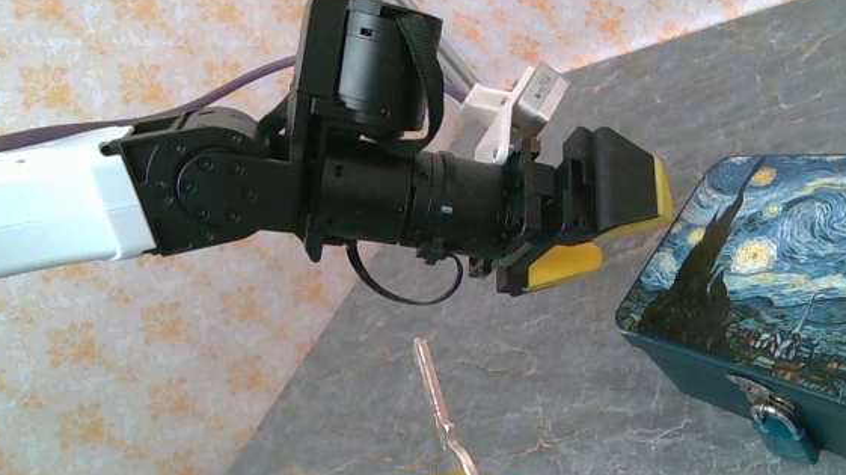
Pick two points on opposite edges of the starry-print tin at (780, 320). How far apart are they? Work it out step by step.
Real span: about 15.9 cm
Edge pixels: (780, 156), (780, 456)
Span in pixels = 456 - 156 = 300 px
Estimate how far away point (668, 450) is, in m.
0.346
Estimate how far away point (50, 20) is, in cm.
63.1
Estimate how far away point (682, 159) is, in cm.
49.9
